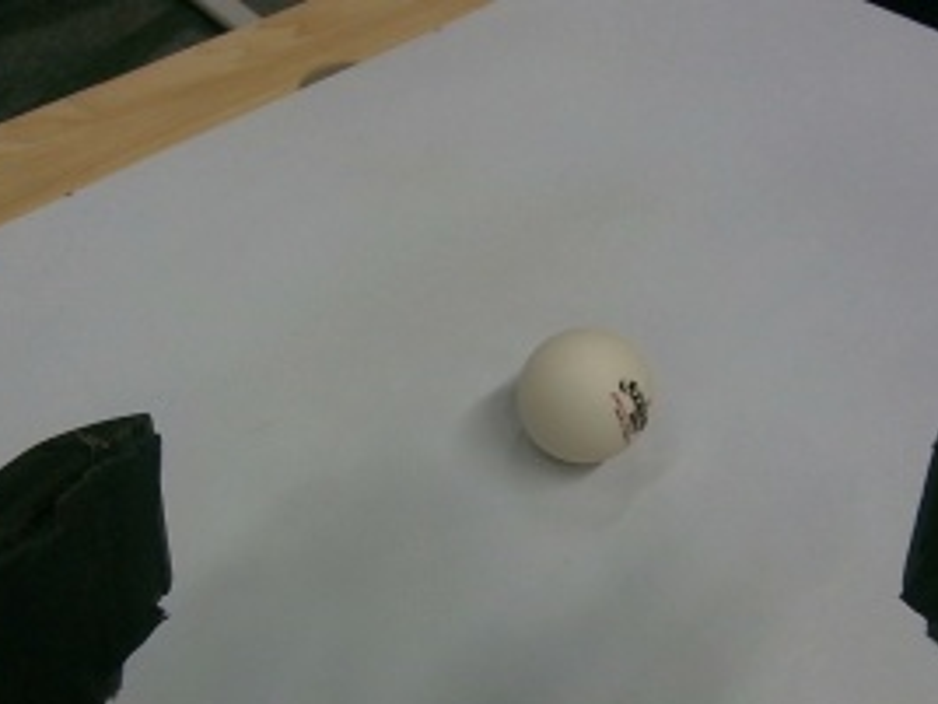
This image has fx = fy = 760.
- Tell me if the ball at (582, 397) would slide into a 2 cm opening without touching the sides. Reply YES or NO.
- NO
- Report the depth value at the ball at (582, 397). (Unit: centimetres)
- 21.2 cm
